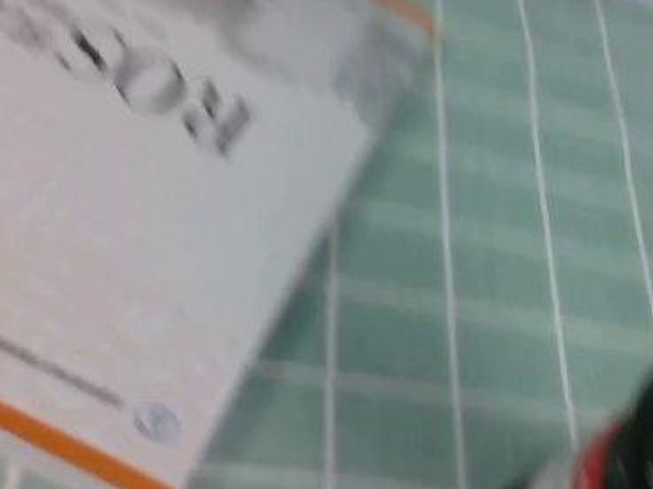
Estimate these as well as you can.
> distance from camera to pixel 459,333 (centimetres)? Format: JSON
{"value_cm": 39.3}
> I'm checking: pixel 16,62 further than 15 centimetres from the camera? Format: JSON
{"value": true}
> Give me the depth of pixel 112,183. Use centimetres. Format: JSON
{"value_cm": 35.6}
